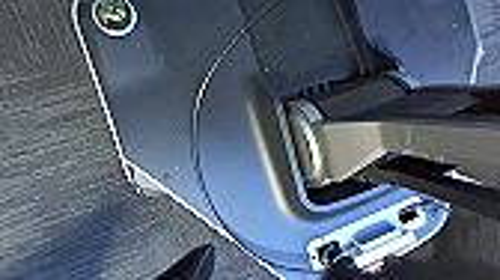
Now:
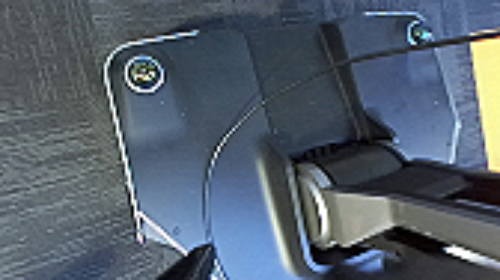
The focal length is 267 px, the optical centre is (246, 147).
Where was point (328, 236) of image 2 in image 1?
[322, 173]
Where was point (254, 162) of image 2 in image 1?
[243, 104]
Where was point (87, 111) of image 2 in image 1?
[79, 70]
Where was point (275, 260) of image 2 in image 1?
[270, 203]
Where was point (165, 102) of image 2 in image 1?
[141, 45]
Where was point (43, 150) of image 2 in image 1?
[42, 112]
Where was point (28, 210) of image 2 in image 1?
[37, 171]
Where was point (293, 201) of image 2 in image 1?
[285, 141]
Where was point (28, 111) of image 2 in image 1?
[21, 74]
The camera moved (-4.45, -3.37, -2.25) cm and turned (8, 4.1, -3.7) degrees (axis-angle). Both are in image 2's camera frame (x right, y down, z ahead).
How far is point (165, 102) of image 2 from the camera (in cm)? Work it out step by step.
In image 1: (141, 45)
Lens distortion: small
Corrected for the turn = (141, 45) rotated by (-8, -4.1, 3.7) degrees = (129, 77)
Disparity in x = 129 - 165 = -36 px
Pixels from centre = 129 - 246 = -117 px
Depth = (focal length · move right - pixels from centre · move ahead) / disparity = (267 · (-4.45) - (-117) · (-2.25)) / (-36) = (-1188.15 - 263.25) / (-36) = -1451.4 / (-36) = 40.3 cm
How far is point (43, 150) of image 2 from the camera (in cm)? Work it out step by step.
In image 1: (42, 112)
Lens distortion: small
Corrected for the turn = (42, 112) rotated by (-8, -4.1, 3.7) degrees = (14, 134)
Disparity in x = 14 - 43 = -29 px
Pixels from centre = 14 - 246 = -232 px
Depth = (focal length · move right - pixels from centre · move ahead) / disparity = (267 · (-4.45) - (-232) · (-2.25)) / (-29) = (-1188.15 - 522) / (-29) = -1710.15 / (-29) = 59.0 cm
